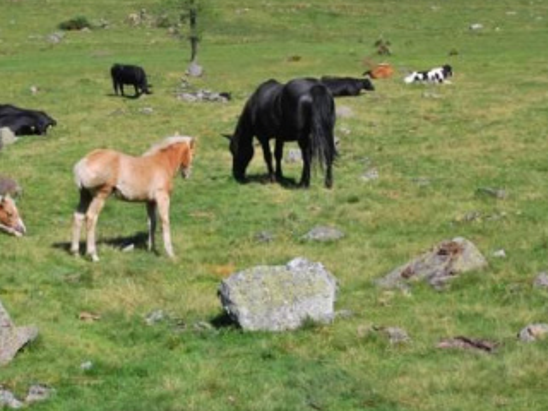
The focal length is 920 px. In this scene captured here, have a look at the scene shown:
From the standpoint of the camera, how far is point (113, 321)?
15034 millimetres

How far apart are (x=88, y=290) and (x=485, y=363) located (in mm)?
7100

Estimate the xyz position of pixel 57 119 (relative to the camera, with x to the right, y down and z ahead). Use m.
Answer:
(-8.98, -3.58, 37.49)

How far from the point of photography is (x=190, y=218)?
73.3ft

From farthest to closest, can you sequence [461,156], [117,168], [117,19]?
[117,19] > [461,156] > [117,168]

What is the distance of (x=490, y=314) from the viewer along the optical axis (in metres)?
15.0

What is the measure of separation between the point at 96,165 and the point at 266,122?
8.78 meters

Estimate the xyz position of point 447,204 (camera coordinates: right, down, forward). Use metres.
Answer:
(4.13, -0.04, 22.54)

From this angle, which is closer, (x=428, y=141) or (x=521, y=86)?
(x=428, y=141)

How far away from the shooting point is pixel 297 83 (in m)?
25.2

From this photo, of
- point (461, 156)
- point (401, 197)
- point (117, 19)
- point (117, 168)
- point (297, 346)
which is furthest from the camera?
point (117, 19)

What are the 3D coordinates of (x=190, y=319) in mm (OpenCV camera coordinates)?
(-1356, 1849, 15042)

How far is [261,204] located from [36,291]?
8440 millimetres

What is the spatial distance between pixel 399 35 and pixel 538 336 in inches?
2342

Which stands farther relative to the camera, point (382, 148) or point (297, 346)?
point (382, 148)

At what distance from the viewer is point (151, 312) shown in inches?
606

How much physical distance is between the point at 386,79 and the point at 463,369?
130ft

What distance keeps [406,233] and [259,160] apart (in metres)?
10.6

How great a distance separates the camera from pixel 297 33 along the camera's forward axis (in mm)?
73078

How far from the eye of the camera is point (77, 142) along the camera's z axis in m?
31.5

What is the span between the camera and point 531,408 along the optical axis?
1173cm

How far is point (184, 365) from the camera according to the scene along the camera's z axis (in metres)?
13.1

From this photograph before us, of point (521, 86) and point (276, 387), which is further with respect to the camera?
point (521, 86)
